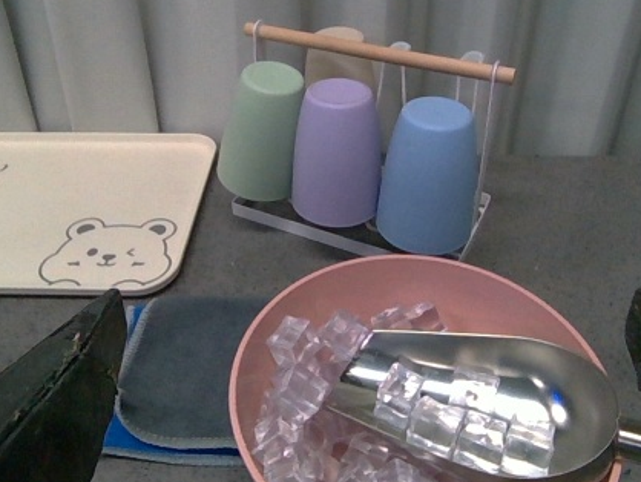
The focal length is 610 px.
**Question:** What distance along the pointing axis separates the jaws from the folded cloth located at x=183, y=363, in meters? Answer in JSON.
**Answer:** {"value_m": 0.234}

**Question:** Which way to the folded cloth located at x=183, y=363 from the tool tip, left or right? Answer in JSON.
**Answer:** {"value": "left"}

